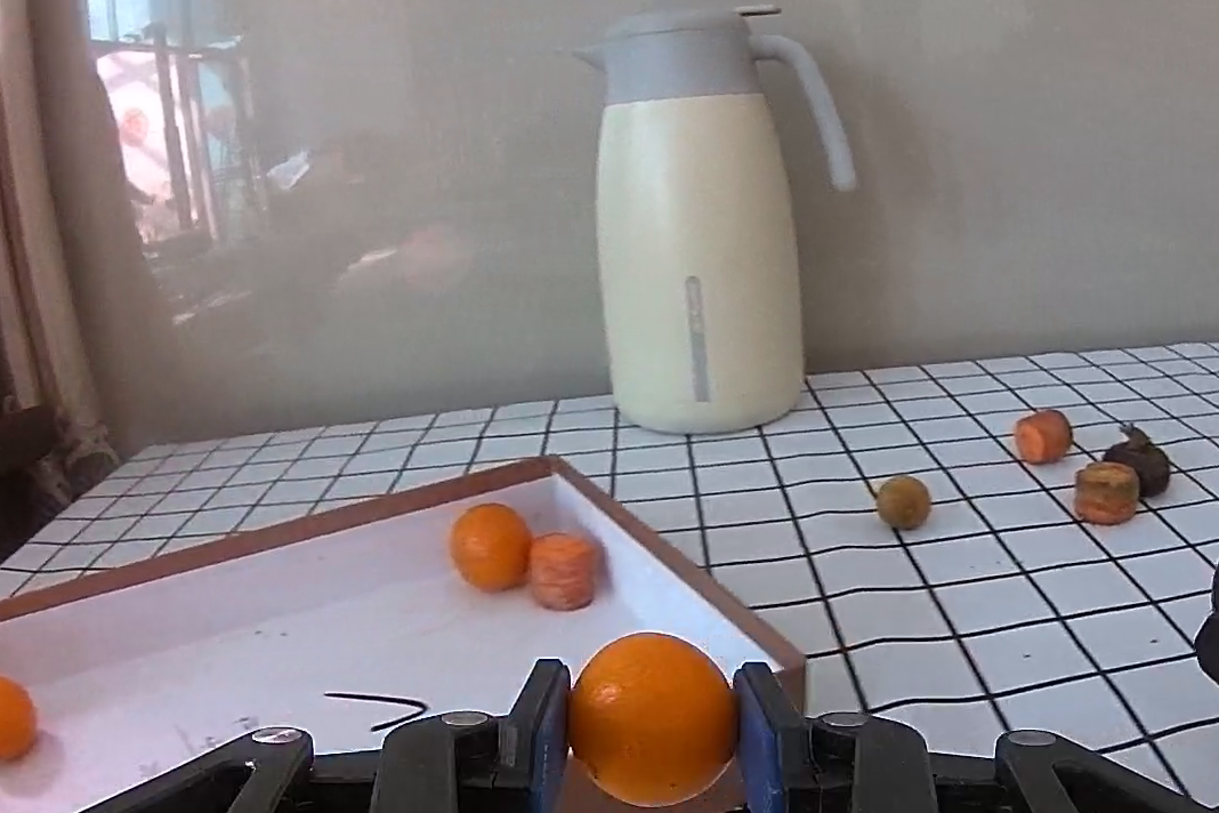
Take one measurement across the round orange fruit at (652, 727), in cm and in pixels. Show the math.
Real size ~ 2.9 cm
Edge pixels: (652, 633), (652, 805)
Size in pixels = 805 - 633 = 172 px
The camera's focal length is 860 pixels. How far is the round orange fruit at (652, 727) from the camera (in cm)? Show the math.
Distance = focal length * real size / size in pixels = 860 * 2.9 / 172 = 14.5 cm
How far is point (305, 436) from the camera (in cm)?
63.6
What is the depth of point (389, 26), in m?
0.58
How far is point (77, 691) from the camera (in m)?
0.32
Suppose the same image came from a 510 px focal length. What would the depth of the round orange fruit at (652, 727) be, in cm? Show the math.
Distance = focal length * real size / size in pixels = 510 * 2.9 / 172 = 8.6 cm
